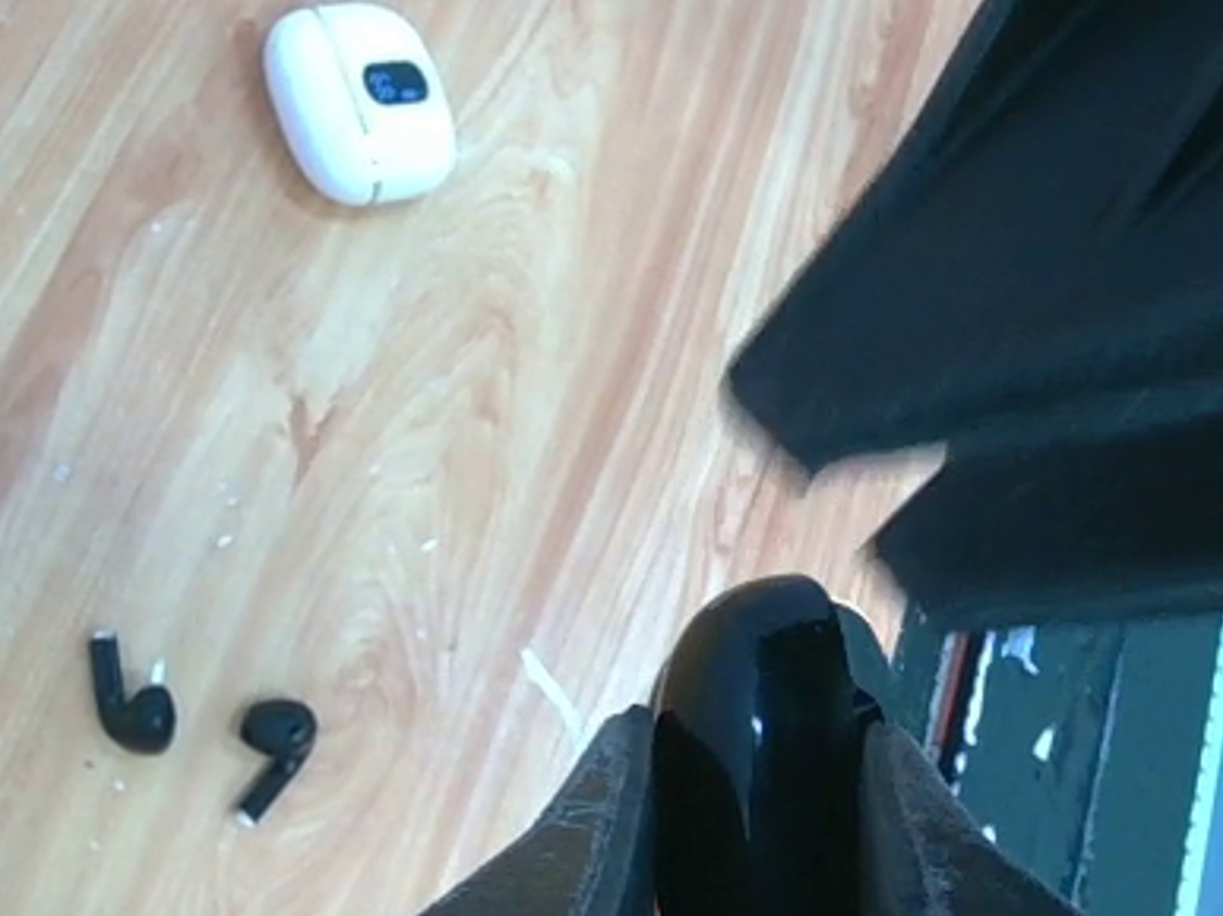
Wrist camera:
breadth of the white charging case (mm): 45
the white charging case z-depth (mm): 361
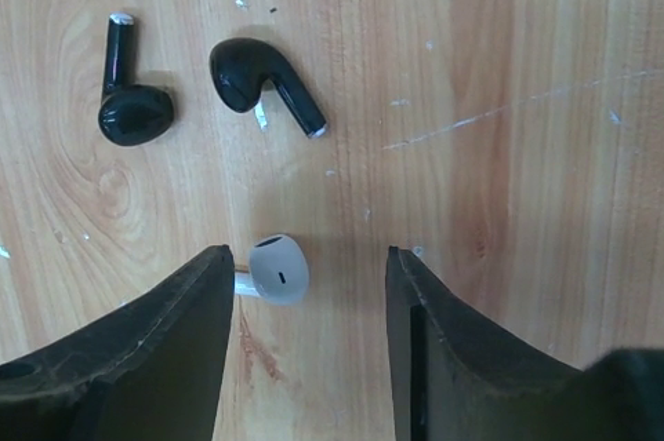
breadth of the white earbud (mm): 16
the white earbud z-depth (mm): 163
